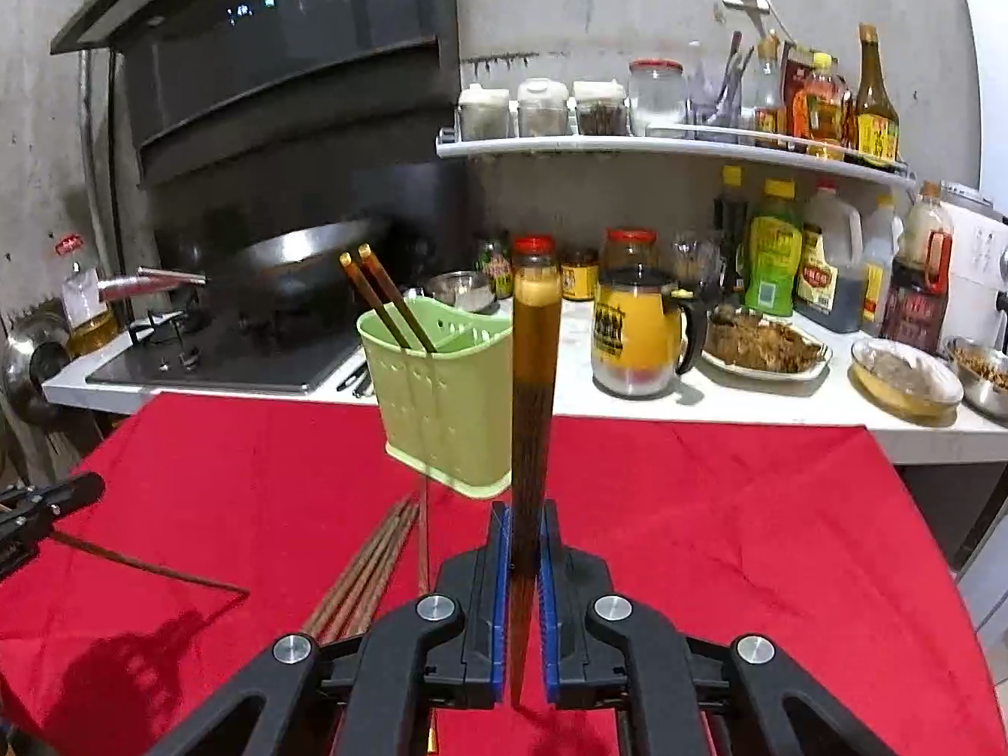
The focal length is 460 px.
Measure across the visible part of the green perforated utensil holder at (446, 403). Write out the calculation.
Actual size ≈ 16.7 cm
Edges: (434, 300), (434, 477)
Apparent size = 477 - 300 = 177 px
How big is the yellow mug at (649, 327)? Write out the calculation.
Actual size ≈ 14.1 cm
Edges: (645, 396), (653, 269)
Apparent size = √((653 - 645)² + (396 - 269)²) = 127 px
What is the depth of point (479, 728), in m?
0.214
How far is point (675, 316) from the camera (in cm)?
46.5
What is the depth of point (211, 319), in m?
0.882
